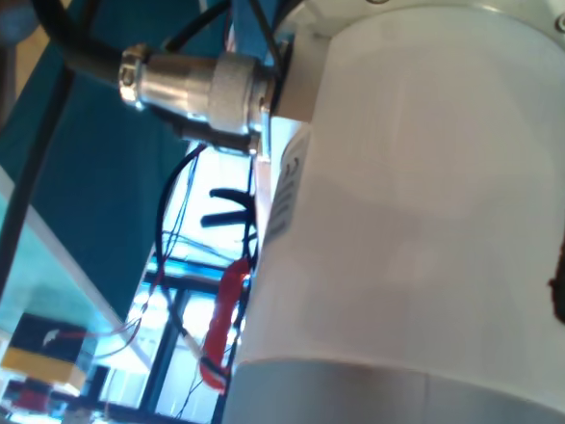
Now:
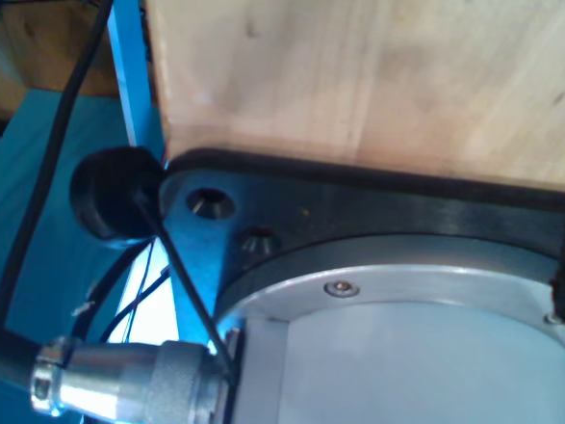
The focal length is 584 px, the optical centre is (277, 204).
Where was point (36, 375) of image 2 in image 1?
[123, 66]
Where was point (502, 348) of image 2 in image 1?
[515, 46]
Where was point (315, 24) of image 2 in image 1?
out of view
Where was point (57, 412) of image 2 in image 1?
[140, 106]
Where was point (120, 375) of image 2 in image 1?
[189, 73]
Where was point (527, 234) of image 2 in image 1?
out of view
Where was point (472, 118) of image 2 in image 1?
out of view
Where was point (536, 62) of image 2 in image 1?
out of view
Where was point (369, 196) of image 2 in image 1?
out of view
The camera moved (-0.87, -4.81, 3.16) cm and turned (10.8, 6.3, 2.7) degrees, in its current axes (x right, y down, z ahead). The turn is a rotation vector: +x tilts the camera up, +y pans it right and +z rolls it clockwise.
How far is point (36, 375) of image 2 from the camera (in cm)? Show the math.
In image 1: (123, 66)
Lens distortion: small
With the camera's turn undone = (123, 66) rotated by (-10.8, -6.3, -2.7) degrees = (53, 185)
Parallax in y = 185 - 375 = -190 px
Pixels from centre = 185 - 204 = -19 px
Depth = (focal length * move down - pixels from centre * move ahead) / parallax = (584 * (-4.81) - (-19) * 3.16) / (-190) = (-2809.04 - (-60.04)) / (-190) = -2749 / (-190) = 14.5 cm
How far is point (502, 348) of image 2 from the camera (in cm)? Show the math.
In image 1: (515, 46)
Lens distortion: small
With the camera's turn undone = (515, 46) rotated by (-10.8, -6.3, -2.7) degrees = (432, 155)
Parallax in y = 155 - 348 = -193 px
Pixels from centre = 155 - 204 = -49 px
Depth = (focal length * move down - pixels from centre * move ahead) / parallax = (584 * (-4.81) - (-49) * 3.16) / (-193) = (-2809.04 - (-154.84)) / (-193) = -2654.2 / (-193) = 13.8 cm
